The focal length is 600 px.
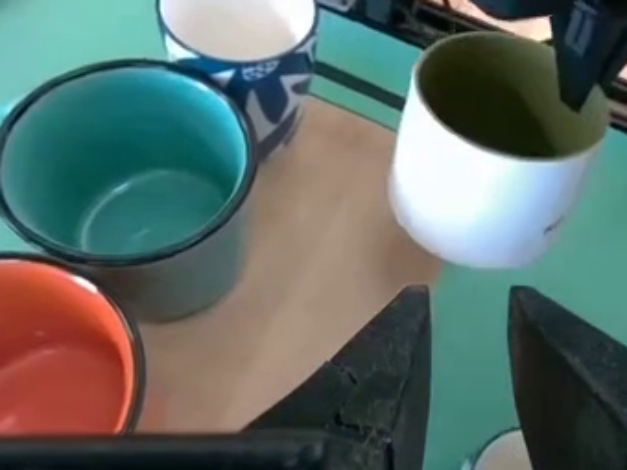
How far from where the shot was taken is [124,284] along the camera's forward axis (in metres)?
0.282

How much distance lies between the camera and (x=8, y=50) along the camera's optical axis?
610 millimetres

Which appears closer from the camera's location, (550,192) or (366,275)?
(550,192)

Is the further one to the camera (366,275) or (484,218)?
(366,275)

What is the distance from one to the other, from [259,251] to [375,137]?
11.7cm

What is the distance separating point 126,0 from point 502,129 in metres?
0.481

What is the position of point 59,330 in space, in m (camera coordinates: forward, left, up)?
(0.306, 0.117, -0.045)

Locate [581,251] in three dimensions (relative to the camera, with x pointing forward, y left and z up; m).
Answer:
(0.543, -0.257, -0.017)

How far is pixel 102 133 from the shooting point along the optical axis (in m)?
0.333

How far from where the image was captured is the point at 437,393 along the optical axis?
477 millimetres

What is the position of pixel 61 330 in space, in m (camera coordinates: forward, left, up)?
(0.306, 0.116, -0.045)

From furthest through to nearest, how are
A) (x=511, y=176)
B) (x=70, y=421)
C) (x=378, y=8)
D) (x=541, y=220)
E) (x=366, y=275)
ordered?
1. (x=378, y=8)
2. (x=366, y=275)
3. (x=70, y=421)
4. (x=541, y=220)
5. (x=511, y=176)

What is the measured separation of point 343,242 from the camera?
37.6 centimetres

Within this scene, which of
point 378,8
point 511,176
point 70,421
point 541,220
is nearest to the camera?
point 511,176

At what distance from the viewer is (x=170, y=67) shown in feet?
1.016

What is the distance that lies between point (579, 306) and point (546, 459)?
0.488m

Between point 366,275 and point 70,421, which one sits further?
point 366,275

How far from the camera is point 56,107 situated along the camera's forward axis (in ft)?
0.994

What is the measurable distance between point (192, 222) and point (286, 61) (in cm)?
11.3

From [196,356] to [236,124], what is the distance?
128mm

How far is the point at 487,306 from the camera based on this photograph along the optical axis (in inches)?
20.21

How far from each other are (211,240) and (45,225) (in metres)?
0.086

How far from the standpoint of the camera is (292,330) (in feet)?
1.142
